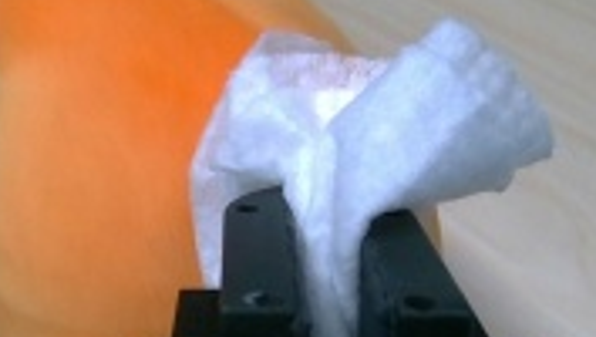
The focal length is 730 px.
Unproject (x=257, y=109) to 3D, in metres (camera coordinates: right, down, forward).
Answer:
(-0.006, -0.008, 0.103)

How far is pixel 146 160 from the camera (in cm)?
10.9

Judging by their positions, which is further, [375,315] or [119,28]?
[119,28]

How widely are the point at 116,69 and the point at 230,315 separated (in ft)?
0.254

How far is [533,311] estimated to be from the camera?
0.715 ft

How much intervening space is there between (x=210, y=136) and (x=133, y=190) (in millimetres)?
14

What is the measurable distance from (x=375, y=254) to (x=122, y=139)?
0.167 ft

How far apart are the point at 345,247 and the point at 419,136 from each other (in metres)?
0.017

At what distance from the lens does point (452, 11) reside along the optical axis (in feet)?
1.084

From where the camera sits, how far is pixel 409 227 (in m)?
0.092

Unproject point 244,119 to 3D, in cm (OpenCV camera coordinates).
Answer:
(-0.8, -0.7, 10.3)

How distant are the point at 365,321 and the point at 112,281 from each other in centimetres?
3.9

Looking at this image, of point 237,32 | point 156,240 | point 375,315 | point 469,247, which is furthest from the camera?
point 469,247

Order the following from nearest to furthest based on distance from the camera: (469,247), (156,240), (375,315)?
1. (375,315)
2. (156,240)
3. (469,247)

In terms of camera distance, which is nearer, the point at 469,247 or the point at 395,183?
the point at 395,183

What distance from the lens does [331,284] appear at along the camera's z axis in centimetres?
9.1

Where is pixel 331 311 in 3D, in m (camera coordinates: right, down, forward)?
(0.004, 0.017, 0.089)

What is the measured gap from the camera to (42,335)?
10.7 centimetres

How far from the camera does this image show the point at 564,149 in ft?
0.859

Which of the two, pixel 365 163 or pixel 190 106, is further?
pixel 190 106

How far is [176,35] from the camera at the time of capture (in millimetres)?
140

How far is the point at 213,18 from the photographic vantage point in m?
0.142
